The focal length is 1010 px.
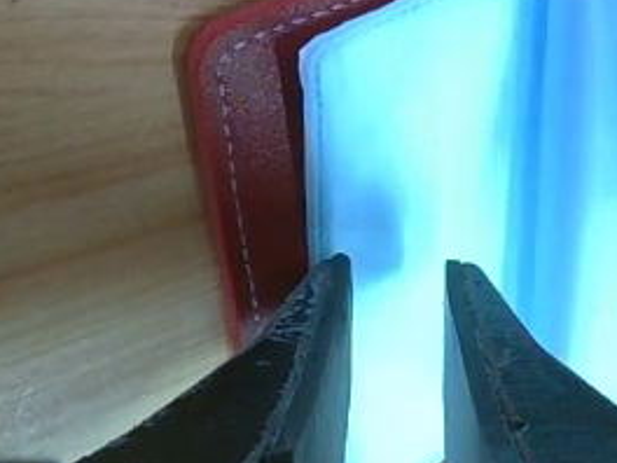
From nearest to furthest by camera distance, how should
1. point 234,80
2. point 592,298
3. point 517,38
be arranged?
point 234,80, point 517,38, point 592,298

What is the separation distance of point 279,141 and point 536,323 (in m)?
0.078

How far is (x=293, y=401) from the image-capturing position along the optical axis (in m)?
0.093

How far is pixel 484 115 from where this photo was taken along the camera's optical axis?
15.6 cm

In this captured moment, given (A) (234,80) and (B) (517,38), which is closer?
(A) (234,80)

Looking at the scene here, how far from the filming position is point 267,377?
0.099 meters

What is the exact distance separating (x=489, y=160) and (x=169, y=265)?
0.056 m

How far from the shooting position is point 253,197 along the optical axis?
13.6 centimetres

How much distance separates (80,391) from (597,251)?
3.71 inches

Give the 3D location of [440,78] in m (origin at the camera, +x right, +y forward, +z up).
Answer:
(0.019, 0.145, 0.022)

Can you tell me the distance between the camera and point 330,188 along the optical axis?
0.141 m

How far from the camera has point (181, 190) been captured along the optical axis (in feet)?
0.429

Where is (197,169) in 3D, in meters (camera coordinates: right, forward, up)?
(-0.014, 0.131, 0.008)

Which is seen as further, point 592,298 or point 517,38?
point 592,298

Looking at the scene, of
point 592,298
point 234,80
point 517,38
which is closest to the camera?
point 234,80

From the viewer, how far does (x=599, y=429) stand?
0.280ft

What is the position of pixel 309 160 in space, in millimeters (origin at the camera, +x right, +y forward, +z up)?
(0, 136, 10)

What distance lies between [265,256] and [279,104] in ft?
0.074

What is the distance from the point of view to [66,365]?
0.134m

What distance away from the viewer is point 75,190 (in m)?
0.121

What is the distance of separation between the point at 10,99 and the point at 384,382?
0.280 ft

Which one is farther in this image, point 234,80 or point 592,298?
point 592,298
